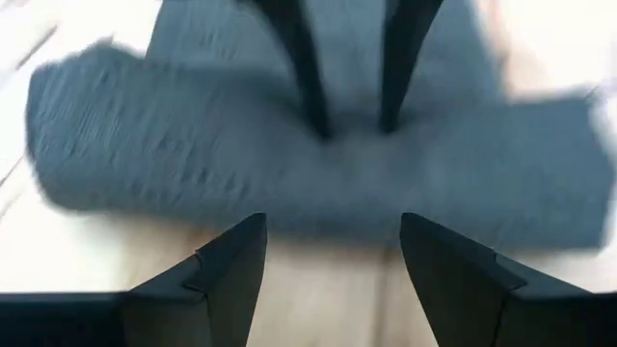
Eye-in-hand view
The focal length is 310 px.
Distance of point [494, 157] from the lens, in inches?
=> 6 inches from the camera.
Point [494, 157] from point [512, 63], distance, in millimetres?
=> Just about 109 millimetres.
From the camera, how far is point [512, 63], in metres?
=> I'd say 0.22 metres.
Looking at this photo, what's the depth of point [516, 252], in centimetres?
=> That's 14 centimetres.
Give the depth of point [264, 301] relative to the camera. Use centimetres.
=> Close to 14 centimetres.
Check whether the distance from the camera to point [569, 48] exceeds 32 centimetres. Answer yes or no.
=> No
